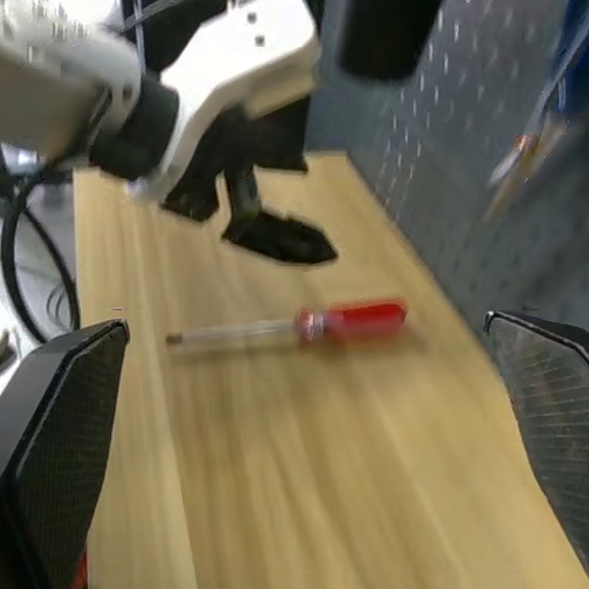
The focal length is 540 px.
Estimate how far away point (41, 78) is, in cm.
20.5
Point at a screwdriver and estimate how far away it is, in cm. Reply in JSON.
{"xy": [338, 323], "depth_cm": 39.0}
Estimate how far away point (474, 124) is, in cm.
35.6
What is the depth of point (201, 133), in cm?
24.1
